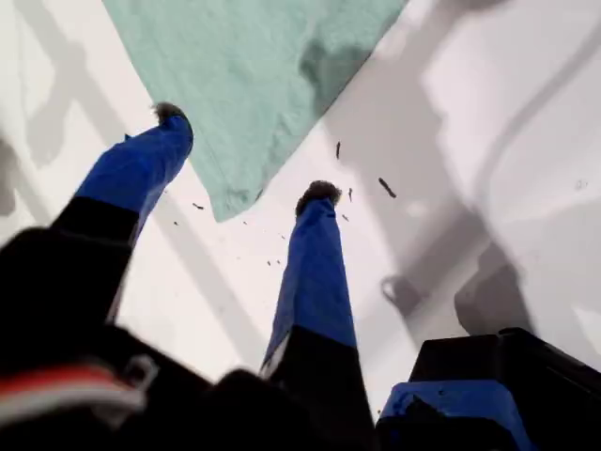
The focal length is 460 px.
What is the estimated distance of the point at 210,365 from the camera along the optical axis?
1.334 feet

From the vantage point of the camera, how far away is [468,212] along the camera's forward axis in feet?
0.850

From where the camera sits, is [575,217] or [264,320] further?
[264,320]

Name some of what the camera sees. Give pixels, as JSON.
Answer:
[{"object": "tshirt", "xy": [254, 65]}]

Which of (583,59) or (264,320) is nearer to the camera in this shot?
(583,59)

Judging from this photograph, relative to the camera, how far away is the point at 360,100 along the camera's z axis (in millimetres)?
271

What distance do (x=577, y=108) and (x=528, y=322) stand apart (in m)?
0.119

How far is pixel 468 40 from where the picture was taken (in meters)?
0.224

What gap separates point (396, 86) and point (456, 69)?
3.4 centimetres

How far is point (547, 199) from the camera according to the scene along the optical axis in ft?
0.758

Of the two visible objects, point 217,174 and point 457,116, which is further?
point 217,174

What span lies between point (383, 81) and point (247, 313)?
8.14 inches

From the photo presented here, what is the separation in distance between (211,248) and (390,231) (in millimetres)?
149

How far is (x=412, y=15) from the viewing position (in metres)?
0.232

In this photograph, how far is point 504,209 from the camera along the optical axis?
0.808 ft

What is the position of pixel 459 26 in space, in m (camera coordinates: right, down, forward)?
(0.078, -0.096, 0.223)

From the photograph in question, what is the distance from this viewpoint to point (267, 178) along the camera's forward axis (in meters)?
0.316

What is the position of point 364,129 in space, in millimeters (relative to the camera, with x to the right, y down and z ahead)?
(40, -58, 275)
